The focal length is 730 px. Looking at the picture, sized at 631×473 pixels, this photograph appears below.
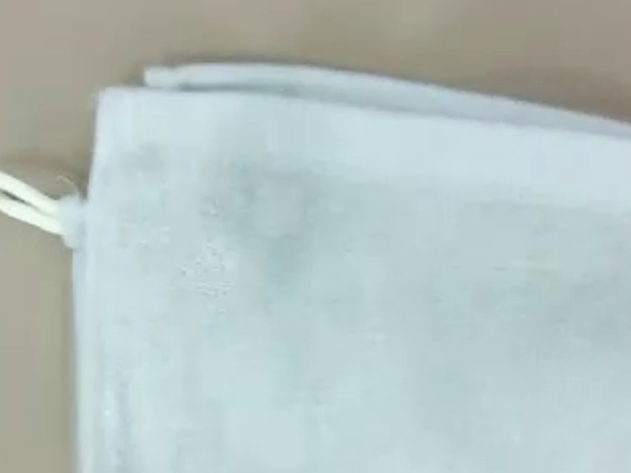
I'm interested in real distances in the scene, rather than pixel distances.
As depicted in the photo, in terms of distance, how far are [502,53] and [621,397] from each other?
0.107m

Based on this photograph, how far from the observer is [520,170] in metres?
0.193

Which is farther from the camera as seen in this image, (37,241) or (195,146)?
(37,241)

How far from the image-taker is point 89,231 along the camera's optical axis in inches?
8.45

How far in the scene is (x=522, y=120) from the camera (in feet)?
0.654

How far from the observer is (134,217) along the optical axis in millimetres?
212

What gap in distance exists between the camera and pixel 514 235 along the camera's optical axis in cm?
19.8

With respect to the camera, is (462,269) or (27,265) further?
(27,265)

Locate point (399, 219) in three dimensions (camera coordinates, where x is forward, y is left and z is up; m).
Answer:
(0.201, -0.023, 0.005)

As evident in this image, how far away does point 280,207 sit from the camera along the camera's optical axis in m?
0.205

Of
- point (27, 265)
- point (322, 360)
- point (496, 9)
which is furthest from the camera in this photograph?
point (27, 265)

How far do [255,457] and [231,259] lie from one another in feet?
0.212

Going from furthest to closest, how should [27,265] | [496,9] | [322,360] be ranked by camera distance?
[27,265] → [322,360] → [496,9]

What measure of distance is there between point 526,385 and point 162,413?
11.3 centimetres

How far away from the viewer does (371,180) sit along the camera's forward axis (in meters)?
0.200

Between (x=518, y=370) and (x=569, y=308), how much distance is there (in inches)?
0.94

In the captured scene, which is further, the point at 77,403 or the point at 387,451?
the point at 77,403

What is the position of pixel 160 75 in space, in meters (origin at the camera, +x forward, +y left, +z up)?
(0.208, 0.045, 0.048)

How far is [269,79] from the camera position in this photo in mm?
207

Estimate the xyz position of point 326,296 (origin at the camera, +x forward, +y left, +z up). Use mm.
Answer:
(208, -3, -17)

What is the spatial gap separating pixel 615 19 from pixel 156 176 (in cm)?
13.8

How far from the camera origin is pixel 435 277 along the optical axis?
203mm

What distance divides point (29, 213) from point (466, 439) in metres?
0.156
